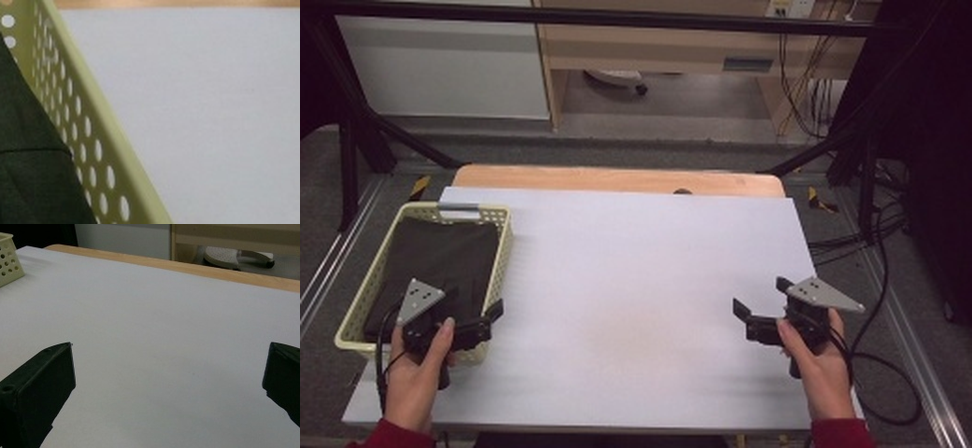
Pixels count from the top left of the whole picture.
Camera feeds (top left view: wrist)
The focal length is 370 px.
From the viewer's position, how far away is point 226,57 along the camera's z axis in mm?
390

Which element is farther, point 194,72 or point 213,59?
point 213,59

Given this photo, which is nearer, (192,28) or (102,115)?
(102,115)

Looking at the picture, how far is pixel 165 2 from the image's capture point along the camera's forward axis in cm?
53.1

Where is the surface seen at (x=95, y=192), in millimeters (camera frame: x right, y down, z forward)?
(-24, 35, 159)

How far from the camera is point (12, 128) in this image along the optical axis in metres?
0.175

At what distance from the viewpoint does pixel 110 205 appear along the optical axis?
0.143 metres

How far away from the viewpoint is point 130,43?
380 mm

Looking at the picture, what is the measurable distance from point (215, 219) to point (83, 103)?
11.1cm

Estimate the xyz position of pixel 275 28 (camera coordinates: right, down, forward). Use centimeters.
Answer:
(15.1, -10.1, 47.3)

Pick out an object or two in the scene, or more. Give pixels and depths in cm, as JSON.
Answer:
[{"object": "basket wall", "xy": [103, 170], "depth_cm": 14.7}]

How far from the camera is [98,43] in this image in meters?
0.369

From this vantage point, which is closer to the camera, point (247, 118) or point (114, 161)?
point (114, 161)

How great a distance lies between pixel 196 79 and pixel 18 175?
0.735ft

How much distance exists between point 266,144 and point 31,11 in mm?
195

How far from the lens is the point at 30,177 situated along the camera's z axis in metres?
0.153

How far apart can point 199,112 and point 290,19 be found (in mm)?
273

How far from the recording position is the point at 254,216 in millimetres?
228
